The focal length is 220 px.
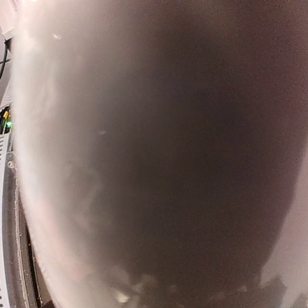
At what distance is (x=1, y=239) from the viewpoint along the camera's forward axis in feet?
0.809

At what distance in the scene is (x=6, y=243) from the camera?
24.4 cm

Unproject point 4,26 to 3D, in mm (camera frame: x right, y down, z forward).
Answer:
(-289, -242, 305)

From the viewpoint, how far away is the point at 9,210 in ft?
0.898

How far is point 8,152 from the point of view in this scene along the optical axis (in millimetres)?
335

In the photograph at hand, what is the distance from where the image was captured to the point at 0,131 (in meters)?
0.369

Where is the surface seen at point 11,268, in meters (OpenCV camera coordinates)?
(-0.193, 0.151, 0.224)

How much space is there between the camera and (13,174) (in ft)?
1.018

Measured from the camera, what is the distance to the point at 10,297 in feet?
0.659

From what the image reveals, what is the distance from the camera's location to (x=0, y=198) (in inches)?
11.17
